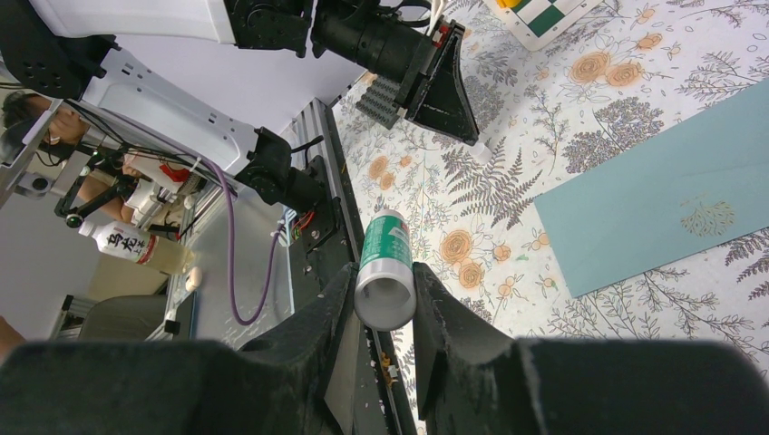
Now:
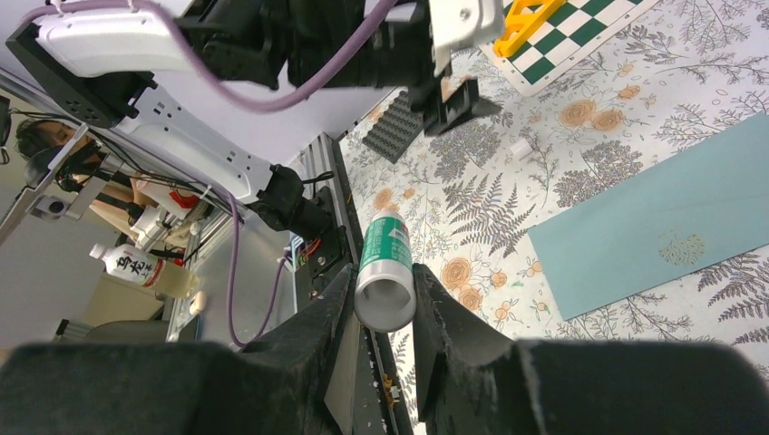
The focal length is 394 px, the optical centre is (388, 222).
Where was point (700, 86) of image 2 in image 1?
[733, 30]
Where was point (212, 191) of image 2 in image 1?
[202, 163]
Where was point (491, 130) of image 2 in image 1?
[494, 90]
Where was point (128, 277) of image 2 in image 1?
[121, 254]
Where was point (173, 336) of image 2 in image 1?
[171, 313]
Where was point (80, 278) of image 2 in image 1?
[81, 254]
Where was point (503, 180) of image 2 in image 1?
[507, 145]
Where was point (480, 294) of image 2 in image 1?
[481, 269]
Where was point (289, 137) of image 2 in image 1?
[281, 106]
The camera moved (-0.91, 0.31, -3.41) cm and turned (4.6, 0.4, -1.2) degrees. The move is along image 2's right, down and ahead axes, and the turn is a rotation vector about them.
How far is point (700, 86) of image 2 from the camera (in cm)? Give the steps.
Same point in image 1: (733, 30)
Lens distortion: small
With the camera's turn undone = (733, 30) rotated by (-4.6, -0.4, 1.2) degrees = (720, 76)
Parallax in x = 720 - 700 = 20 px
Pixels from centre = 720 - 388 = 332 px
Depth = (focal length * move right - pixels from centre * move ahead) / parallax = (394 * (-0.91) - 332 * (-3.41)) / 20 = (-358.54 - (-1132.12)) / 20 = 773.58 / 20 = 38.7 cm
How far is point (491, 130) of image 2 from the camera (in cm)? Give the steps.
Same point in image 1: (494, 90)
Lens distortion: small
With the camera's turn undone = (494, 90) rotated by (-4.6, -0.4, 1.2) degrees = (491, 127)
Parallax in y = 127 - 130 = -3 px, too small to triangulate
Depth by eye ~ 54.3 cm
